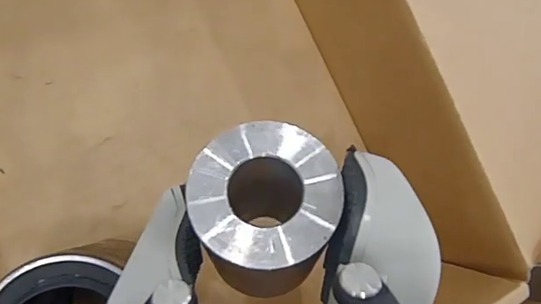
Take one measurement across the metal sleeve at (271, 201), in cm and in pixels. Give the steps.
Physical size ≈ 4.0 cm
Edge pixels: (203, 244), (336, 162)
Size in pixels = sqrt((336 - 203)^2 + (244 - 162)^2) = 156 px
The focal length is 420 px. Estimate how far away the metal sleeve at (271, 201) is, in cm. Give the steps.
Depth = focal length * physical size / size in pixels = 420 * 4.0 / 156 = 10.8 cm
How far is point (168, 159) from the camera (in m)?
0.187
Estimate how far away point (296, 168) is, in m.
0.110
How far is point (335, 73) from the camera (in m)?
0.197
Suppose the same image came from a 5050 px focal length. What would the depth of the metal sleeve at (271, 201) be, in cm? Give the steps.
Depth = focal length * physical size / size in pixels = 5050 * 4.0 / 156 = 129.5 cm
